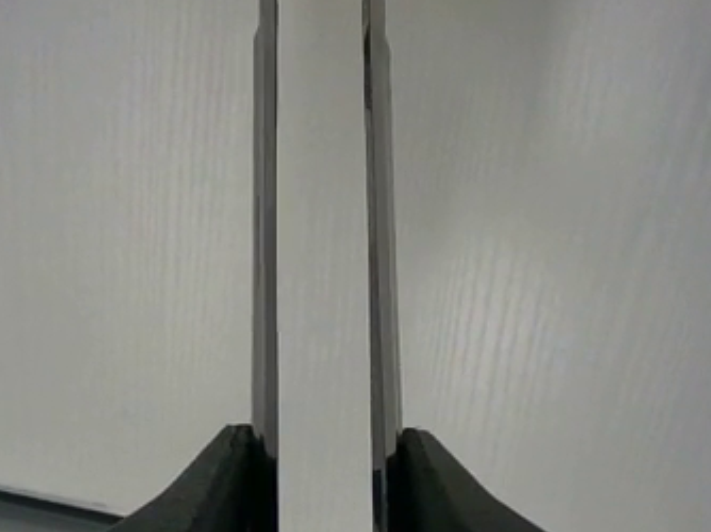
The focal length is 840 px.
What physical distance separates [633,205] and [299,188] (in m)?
0.110

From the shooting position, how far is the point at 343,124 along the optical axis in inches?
11.02

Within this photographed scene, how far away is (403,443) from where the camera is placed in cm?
13.7

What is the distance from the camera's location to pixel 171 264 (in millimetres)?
305

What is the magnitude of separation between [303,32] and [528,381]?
0.142 m

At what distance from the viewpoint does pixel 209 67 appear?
281 mm

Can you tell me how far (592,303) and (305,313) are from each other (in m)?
0.100

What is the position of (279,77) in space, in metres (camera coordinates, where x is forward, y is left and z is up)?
(0.279, 0.025, 0.061)

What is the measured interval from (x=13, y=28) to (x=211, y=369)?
0.138m

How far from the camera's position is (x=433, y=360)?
0.300m

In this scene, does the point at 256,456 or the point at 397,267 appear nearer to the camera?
the point at 256,456

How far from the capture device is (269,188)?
0.941 ft

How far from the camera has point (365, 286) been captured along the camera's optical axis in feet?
0.969

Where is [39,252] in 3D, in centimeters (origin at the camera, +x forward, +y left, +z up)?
(31.2, 11.9, 0.5)

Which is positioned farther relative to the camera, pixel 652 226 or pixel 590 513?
pixel 590 513

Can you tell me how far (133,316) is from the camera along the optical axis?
313 mm

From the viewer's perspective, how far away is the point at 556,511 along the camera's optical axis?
31.1cm

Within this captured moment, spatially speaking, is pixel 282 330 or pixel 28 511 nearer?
pixel 282 330

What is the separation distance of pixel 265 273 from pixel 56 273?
0.082m

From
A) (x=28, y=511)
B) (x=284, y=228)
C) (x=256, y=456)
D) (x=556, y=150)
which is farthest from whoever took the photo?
(x=28, y=511)

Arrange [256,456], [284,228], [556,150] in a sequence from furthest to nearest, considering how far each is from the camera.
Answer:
1. [284,228]
2. [556,150]
3. [256,456]

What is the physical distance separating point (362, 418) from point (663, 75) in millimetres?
155

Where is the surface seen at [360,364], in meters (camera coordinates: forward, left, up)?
(0.305, -0.002, -0.037)
